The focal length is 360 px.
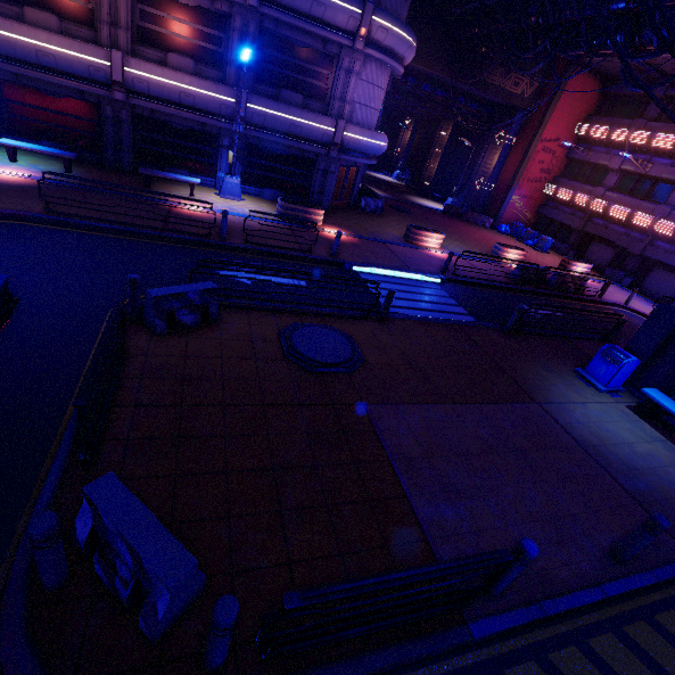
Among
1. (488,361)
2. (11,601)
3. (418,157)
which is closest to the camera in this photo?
(11,601)

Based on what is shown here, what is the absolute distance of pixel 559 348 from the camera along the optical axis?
12969mm

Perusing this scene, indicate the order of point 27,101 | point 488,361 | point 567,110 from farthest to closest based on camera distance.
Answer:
point 567,110 → point 27,101 → point 488,361

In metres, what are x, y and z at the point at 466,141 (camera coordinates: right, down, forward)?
(11.72, -17.85, 32.94)

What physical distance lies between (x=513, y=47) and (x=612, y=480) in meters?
23.2

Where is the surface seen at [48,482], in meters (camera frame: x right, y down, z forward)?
(-3.68, 1.84, 4.66)

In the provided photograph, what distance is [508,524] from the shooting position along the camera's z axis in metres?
6.02

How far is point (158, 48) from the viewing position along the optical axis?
1555 cm

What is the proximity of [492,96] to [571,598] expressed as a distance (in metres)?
33.2

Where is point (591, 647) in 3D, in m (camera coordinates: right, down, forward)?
(3.39, 4.13, 4.95)

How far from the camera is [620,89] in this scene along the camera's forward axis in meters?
26.7

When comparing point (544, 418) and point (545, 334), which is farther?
point (545, 334)

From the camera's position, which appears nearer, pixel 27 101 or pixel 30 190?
pixel 30 190

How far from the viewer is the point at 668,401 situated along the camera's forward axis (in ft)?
32.4

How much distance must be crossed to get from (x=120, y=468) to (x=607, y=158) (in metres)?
35.8

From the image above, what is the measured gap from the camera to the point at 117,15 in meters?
14.4

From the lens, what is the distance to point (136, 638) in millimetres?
3661

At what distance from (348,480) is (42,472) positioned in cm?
429

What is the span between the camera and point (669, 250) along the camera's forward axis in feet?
77.6

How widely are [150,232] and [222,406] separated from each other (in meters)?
8.42

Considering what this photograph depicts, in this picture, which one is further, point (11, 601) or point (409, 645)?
point (409, 645)

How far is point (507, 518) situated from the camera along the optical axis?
611cm

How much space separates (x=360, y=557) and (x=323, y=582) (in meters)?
0.61
